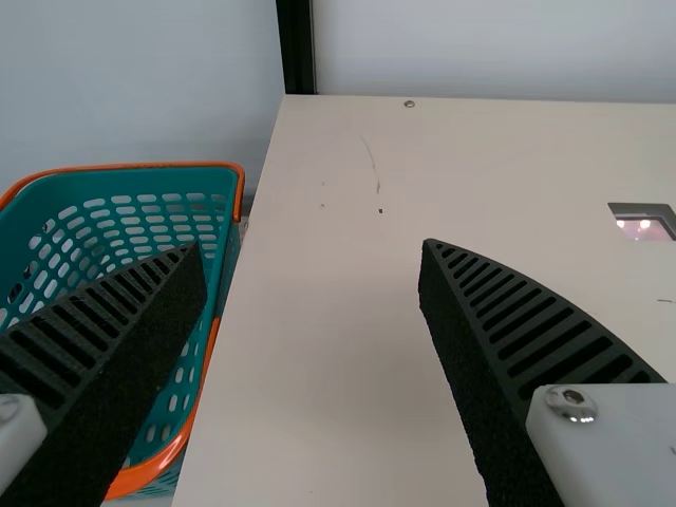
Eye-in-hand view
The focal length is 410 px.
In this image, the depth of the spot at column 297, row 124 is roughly 51.5 centimeters.
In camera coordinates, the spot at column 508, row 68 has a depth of 56.1 centimeters.
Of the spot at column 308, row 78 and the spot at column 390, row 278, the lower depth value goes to the spot at column 390, row 278.
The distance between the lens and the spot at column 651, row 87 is 57.0 centimeters.
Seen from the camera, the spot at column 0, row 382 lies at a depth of 7.7 centimeters.
